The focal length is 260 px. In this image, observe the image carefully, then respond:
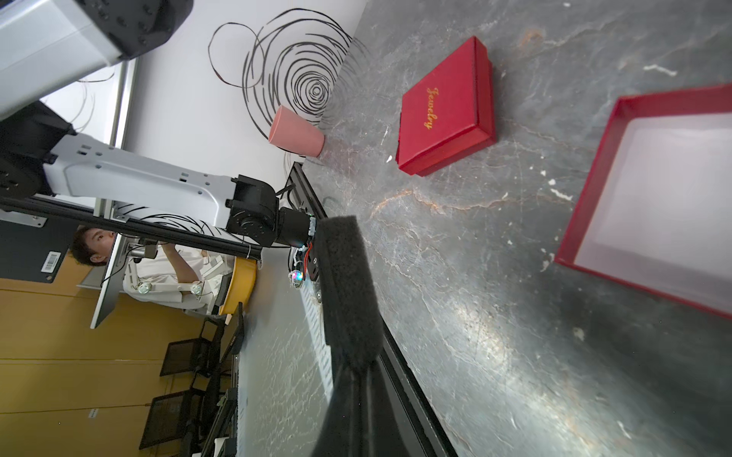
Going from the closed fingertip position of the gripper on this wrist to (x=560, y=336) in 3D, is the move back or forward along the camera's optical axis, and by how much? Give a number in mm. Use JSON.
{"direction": "forward", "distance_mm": 51}

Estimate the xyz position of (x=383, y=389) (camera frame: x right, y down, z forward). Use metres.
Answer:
(0.007, 0.045, 0.076)

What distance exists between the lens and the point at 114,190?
32.7 centimetres

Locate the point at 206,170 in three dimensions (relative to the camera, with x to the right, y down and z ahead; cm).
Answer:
(-39.5, -13.8, 66.6)

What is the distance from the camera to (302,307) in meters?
0.442

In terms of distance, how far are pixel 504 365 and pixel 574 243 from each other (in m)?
0.085

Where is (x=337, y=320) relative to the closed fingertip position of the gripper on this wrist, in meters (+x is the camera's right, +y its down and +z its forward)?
(-0.008, -0.021, -0.008)

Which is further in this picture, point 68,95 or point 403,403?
point 68,95

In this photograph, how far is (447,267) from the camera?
22.1 centimetres

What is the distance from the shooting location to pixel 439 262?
0.753 ft

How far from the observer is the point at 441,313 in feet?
0.704

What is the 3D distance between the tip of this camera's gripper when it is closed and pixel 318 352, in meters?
0.291

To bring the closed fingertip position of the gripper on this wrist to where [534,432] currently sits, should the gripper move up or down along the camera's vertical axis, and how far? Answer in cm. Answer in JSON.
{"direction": "down", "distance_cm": 5.8}

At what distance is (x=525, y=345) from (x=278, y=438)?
1.338ft

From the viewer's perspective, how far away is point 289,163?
28.75 inches

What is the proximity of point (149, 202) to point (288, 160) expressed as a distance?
1.356 feet

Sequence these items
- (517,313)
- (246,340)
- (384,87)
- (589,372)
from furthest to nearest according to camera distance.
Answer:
(246,340) > (384,87) > (517,313) > (589,372)

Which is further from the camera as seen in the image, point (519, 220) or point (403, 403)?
point (403, 403)

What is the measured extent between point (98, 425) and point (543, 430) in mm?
3736

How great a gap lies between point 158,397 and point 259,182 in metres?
3.559

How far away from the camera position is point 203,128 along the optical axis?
622mm

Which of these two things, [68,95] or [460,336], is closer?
[460,336]

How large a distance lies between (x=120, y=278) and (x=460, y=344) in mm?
1110

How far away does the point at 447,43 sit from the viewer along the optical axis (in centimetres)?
29.7

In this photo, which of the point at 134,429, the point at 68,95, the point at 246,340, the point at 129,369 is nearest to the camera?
the point at 68,95

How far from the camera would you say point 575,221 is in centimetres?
12.9

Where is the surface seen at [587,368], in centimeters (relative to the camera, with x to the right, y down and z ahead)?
(12.0, 6.9, 13.4)
